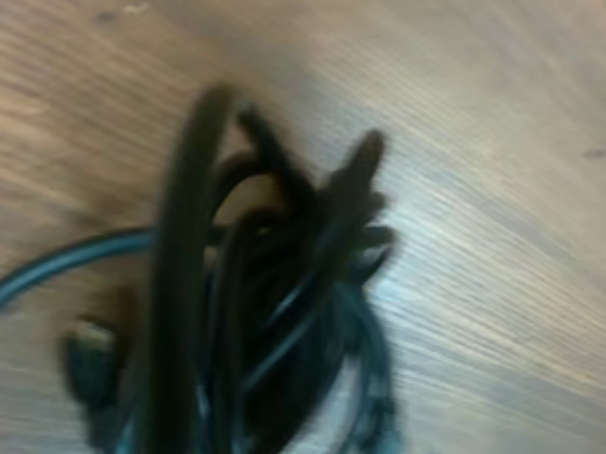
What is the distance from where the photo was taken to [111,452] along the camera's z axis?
199mm

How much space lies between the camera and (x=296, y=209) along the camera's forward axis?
0.643 ft

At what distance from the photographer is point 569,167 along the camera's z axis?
27.3 centimetres

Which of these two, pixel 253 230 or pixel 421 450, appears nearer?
pixel 253 230

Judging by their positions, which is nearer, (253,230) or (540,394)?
(253,230)

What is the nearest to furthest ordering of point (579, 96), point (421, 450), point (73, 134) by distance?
point (73, 134), point (579, 96), point (421, 450)

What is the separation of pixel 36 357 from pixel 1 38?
0.264ft

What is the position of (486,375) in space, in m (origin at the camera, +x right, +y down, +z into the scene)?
(0.081, 0.066, 0.293)

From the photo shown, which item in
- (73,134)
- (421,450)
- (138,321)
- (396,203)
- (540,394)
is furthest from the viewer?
(540,394)

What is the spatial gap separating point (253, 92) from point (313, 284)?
56 millimetres

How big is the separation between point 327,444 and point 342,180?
10.6 centimetres

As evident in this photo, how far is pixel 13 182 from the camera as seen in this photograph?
0.531 ft

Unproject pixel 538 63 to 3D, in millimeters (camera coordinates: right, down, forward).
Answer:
(84, -58, 243)

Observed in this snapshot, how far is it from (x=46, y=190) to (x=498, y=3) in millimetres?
153

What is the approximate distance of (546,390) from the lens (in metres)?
0.326

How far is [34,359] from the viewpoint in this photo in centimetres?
17.9

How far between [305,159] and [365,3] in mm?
47

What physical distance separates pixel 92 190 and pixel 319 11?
7.8cm

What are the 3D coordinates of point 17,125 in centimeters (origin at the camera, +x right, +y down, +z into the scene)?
(-6.5, -2.3, 15.8)

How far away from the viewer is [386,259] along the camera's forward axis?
0.235 meters

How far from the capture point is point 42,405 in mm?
184

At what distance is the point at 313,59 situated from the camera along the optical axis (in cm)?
19.4

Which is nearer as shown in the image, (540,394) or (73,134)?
(73,134)
